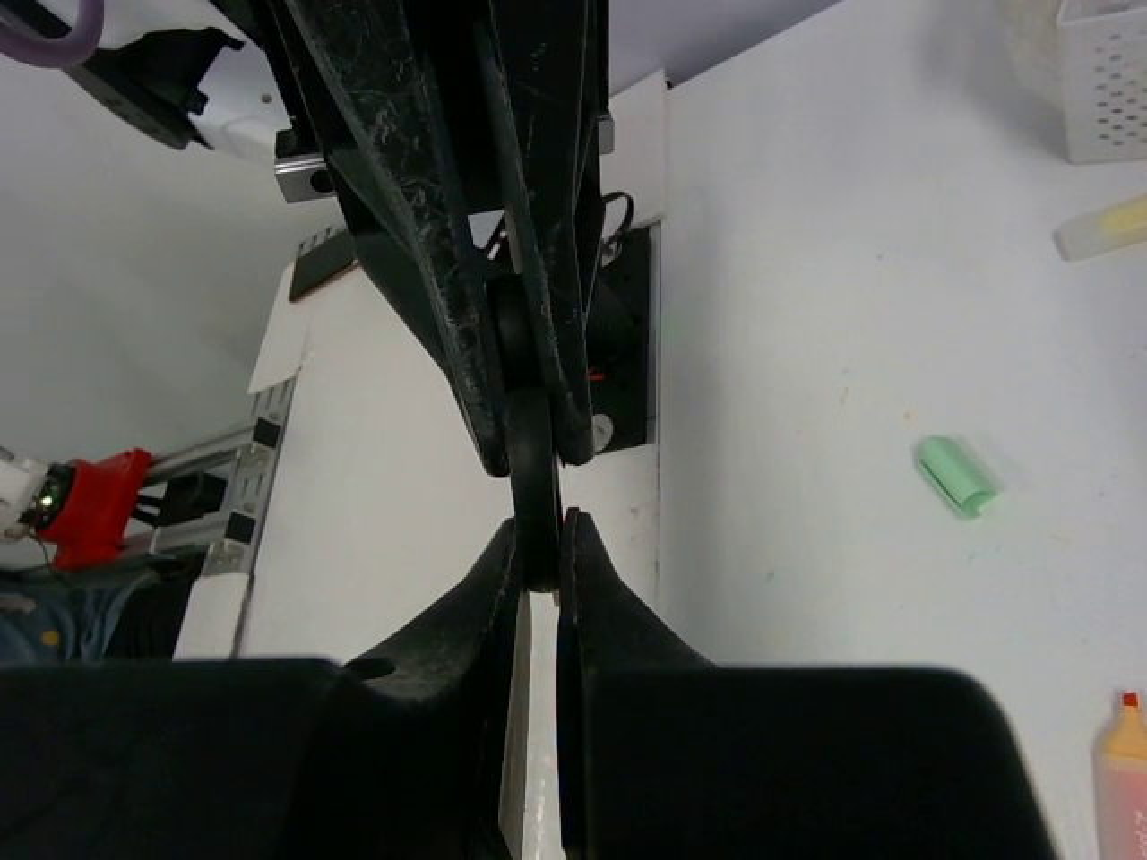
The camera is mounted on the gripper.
(1) Would the green eraser at column 945, row 464 go between two walls 5.1 cm apart?
Solution: Yes.
(2) How big is the green eraser at column 945, row 464 along its longest side? Report lengths in cm.
Solution: About 4.2 cm.
